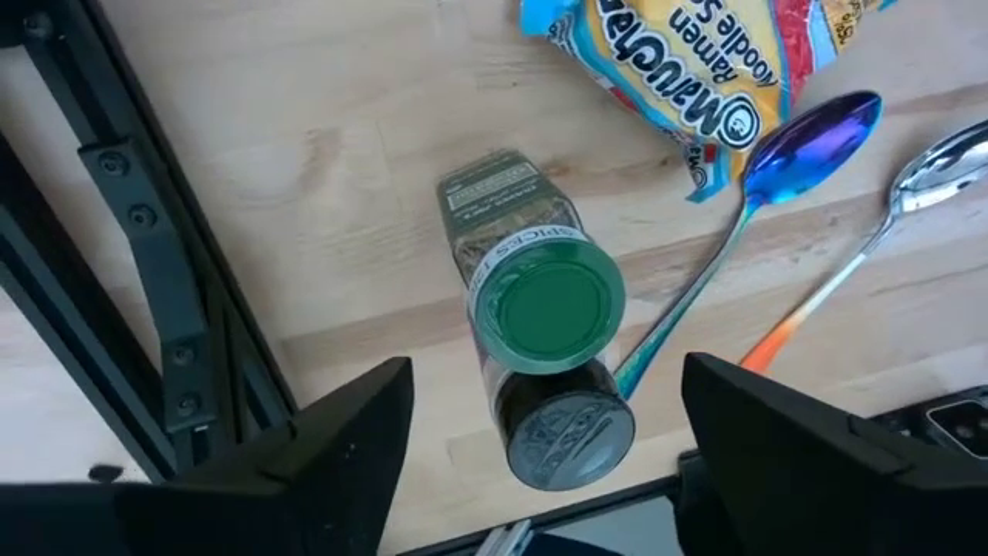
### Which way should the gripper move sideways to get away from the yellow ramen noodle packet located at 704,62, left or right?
left

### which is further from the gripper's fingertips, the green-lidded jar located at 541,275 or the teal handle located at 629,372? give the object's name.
the teal handle

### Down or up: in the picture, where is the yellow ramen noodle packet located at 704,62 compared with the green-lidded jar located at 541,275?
up

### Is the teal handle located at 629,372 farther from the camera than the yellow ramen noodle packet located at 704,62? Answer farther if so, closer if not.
farther

